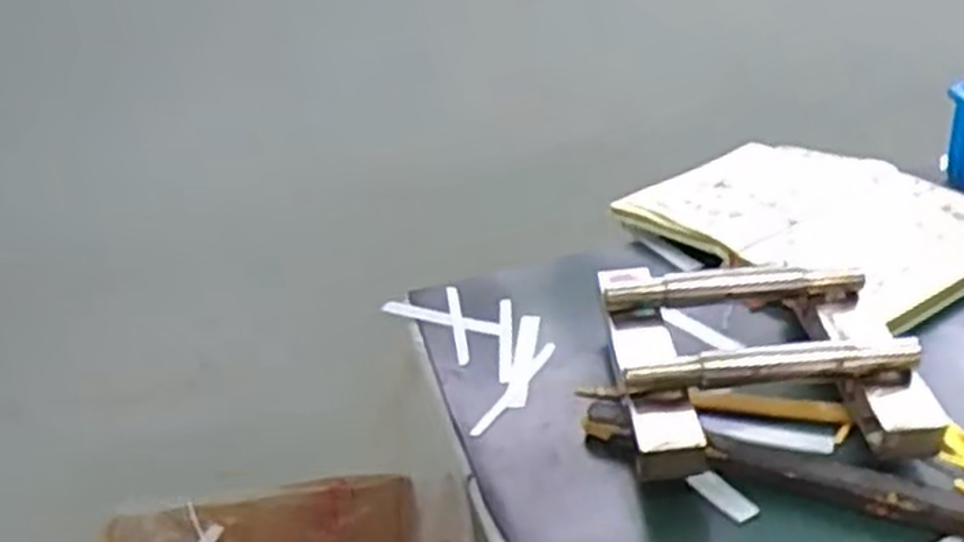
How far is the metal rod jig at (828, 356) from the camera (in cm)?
63.6
